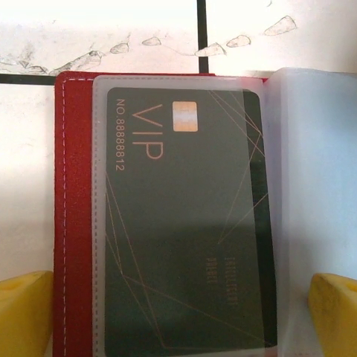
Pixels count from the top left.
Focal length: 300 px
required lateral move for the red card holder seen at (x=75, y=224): left
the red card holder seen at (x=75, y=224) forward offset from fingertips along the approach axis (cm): 0.8
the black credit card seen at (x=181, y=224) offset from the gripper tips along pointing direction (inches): 0.4
